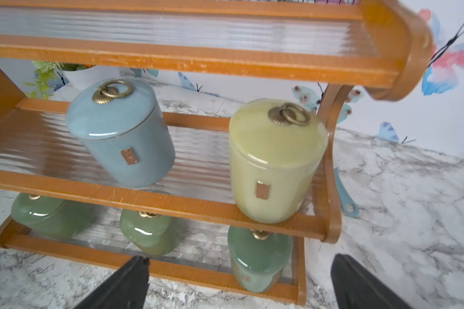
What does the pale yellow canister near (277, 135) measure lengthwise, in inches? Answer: 4.1 in.
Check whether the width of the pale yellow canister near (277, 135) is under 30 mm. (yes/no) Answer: No
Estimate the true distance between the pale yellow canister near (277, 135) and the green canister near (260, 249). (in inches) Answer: Around 5.5 in, point to point.
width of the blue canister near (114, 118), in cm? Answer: Probably around 7.6 cm.
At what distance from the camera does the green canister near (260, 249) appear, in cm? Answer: Estimated at 22.5 cm.
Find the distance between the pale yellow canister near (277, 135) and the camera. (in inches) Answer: 5.7 in or so.
